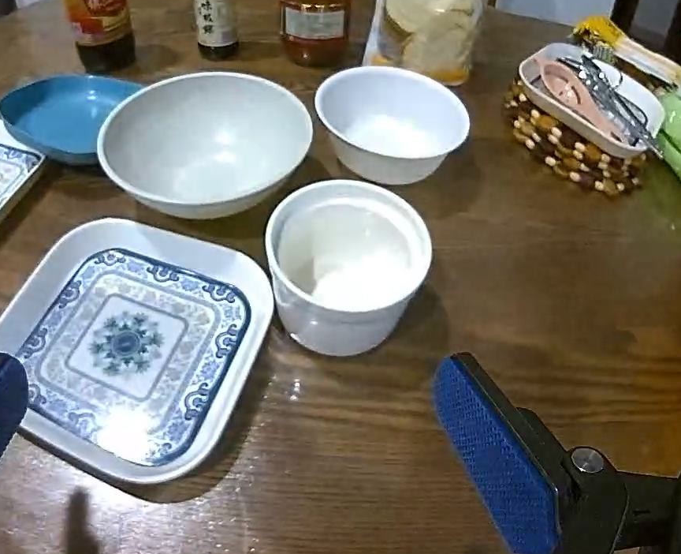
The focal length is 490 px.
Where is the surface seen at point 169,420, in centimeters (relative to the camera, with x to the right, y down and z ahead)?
(-8.4, 7.6, 23.3)

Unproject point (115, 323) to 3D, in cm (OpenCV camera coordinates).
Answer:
(-12.9, 3.0, 26.0)

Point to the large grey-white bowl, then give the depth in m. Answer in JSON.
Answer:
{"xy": [205, 141], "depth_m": 0.342}

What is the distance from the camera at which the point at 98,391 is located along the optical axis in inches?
9.21

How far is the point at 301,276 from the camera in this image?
26.4 centimetres

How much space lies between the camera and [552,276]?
1.063 ft

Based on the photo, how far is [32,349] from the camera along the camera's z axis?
0.240 metres

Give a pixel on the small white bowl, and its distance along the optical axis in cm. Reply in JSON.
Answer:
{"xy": [390, 133], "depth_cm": 38.5}

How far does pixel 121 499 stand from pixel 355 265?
0.578ft

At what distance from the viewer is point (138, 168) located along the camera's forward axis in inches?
12.02

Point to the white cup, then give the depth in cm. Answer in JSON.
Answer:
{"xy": [347, 263], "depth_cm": 27.4}

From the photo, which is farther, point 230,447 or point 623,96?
point 623,96

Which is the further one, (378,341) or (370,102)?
(370,102)

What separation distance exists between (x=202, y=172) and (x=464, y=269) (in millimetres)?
198

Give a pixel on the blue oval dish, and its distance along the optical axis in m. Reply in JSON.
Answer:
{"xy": [63, 114], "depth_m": 0.361}

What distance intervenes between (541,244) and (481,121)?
5.73 inches

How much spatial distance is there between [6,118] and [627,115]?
538mm

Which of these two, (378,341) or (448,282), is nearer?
(378,341)

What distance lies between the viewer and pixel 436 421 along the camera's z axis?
0.254 m

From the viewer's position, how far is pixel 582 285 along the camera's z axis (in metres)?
0.322

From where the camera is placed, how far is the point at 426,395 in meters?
0.263
